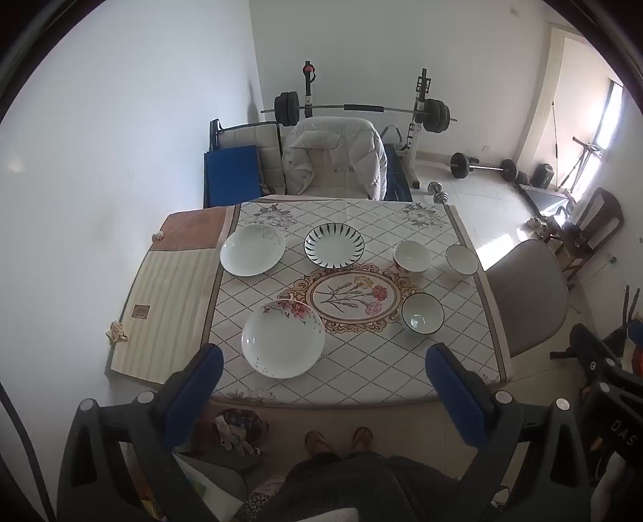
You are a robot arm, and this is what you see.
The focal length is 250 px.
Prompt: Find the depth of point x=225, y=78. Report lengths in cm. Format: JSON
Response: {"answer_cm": 116.4}

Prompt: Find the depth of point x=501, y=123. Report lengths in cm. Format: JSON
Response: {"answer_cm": 186.9}

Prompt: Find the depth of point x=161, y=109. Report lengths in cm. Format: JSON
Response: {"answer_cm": 69.6}

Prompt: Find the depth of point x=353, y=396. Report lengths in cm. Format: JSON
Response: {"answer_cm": 51.8}

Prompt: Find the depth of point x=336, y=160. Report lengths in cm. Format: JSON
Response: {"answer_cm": 129.2}

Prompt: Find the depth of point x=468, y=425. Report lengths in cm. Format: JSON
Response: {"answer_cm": 7.6}

